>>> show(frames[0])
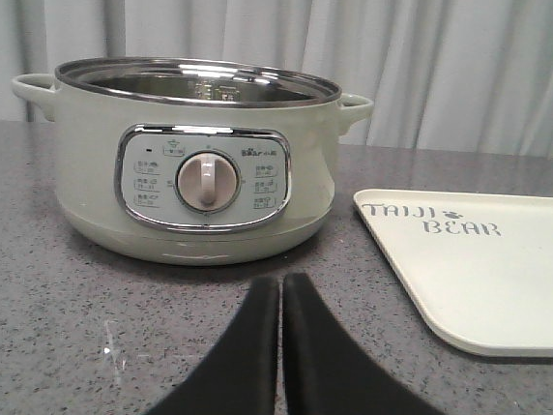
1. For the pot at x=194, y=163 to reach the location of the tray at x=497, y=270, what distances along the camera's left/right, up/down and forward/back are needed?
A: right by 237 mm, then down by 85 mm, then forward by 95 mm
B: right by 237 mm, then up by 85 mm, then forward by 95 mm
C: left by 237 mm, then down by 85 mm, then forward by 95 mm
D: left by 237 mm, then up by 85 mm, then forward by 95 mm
A
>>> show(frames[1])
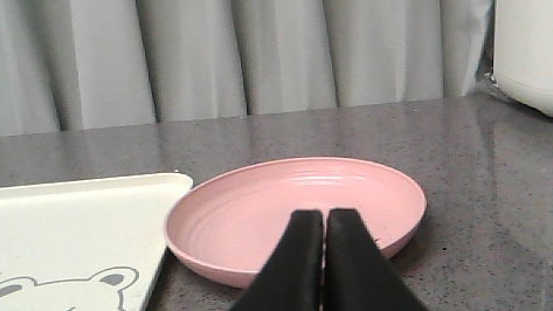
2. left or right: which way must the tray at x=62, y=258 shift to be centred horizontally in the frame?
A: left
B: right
B
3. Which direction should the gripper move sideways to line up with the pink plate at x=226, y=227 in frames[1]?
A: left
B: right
A
